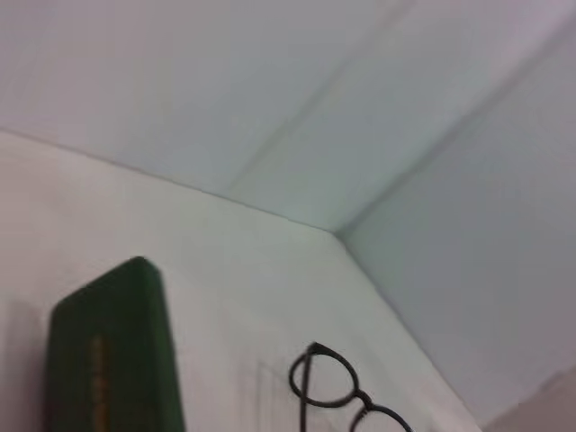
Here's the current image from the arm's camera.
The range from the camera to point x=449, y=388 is 906 millimetres.
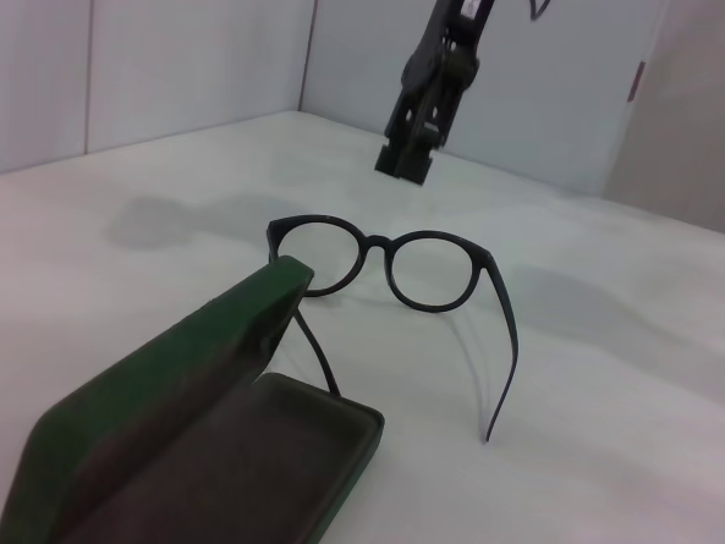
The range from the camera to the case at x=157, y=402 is 223 millimetres.
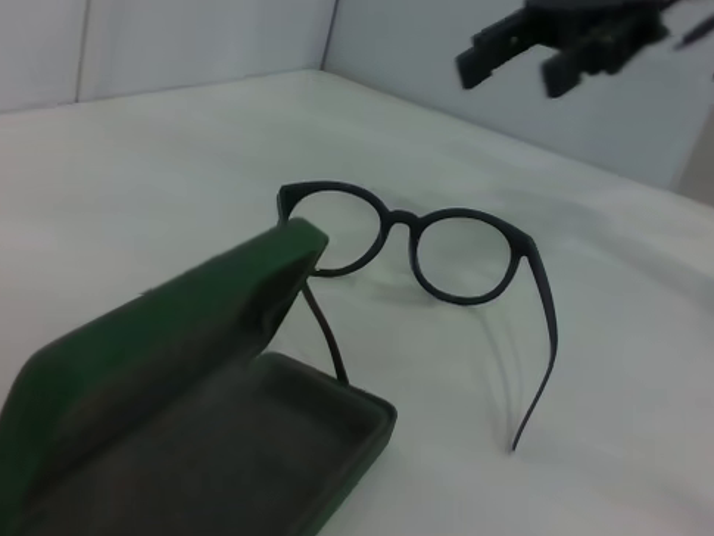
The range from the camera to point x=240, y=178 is 619 millimetres.
